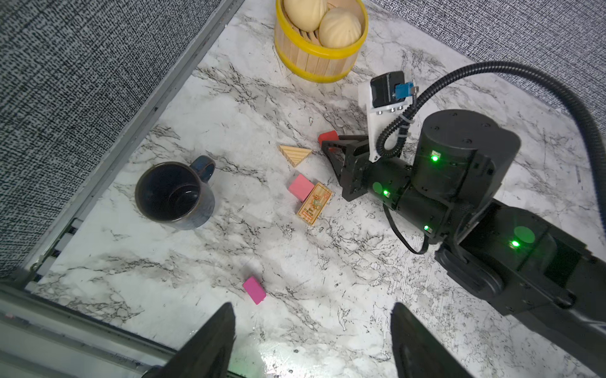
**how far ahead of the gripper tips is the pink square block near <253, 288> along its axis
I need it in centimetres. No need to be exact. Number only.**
13

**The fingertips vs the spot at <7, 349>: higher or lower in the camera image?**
Higher.

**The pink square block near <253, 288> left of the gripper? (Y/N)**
Y.

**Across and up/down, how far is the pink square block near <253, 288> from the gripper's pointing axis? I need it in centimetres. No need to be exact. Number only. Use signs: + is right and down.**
[-7, 13]

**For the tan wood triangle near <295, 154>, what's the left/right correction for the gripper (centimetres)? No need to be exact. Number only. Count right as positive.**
-2

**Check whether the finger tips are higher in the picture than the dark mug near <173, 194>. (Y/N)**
N.

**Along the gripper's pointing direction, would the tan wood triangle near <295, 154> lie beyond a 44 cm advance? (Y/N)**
N.

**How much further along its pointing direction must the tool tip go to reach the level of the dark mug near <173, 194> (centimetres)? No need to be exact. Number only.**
19

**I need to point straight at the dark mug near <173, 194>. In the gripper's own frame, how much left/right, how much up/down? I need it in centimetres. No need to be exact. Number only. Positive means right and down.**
[-18, 4]

